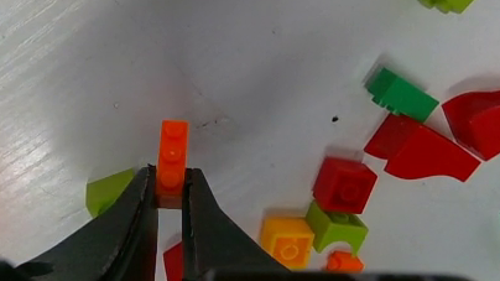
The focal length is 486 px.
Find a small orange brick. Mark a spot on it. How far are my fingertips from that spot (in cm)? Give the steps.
Where the fingertips would meet: at (170, 175), depth ≈ 14.9 cm
Small orange brick: at (172, 150), depth ≈ 13.6 cm
Forward = object depth - fingertip depth = 13.6 - 14.9 = -1.3 cm
Right of the fingertips ≈ 0.1 cm
Down from the fingertips ≈ -0.9 cm
Total distance = √(forward² + right² + down²) = √((-1.3)² + 0.1² + (-0.9)²) = 1.6 cm
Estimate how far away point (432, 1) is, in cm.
15.2
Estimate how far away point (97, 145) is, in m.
0.158
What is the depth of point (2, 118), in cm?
14.9
